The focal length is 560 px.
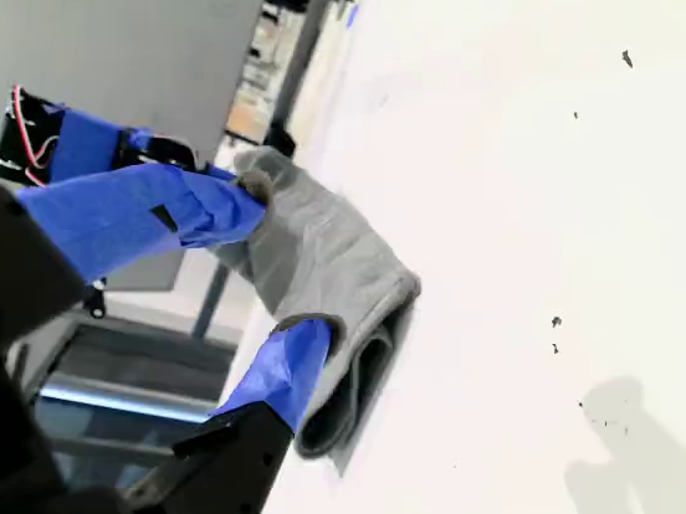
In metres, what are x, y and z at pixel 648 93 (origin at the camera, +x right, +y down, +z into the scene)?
(0.098, -0.052, 0.178)

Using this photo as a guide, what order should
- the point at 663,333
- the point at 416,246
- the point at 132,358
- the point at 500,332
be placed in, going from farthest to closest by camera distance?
1. the point at 132,358
2. the point at 416,246
3. the point at 500,332
4. the point at 663,333

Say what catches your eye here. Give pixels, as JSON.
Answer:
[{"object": "towel", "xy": [324, 277]}]

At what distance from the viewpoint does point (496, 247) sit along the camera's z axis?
8.96 inches

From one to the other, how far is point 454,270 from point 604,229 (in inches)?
3.41

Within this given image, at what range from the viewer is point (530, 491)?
16.4 cm

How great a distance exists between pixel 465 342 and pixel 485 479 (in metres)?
0.056

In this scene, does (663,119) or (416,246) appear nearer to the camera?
(663,119)

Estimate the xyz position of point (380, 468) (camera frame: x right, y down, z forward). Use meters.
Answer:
(0.017, 0.094, 0.248)

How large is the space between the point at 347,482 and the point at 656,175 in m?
0.196

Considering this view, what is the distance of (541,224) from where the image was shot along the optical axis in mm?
205

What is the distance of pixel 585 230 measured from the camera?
0.181 meters

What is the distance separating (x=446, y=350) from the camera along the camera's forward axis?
23.4 centimetres

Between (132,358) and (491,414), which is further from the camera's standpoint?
(132,358)

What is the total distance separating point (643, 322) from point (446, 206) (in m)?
0.145

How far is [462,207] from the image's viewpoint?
26.8 cm

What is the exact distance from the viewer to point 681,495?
122 mm

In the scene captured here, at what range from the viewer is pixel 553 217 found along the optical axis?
20.0 cm
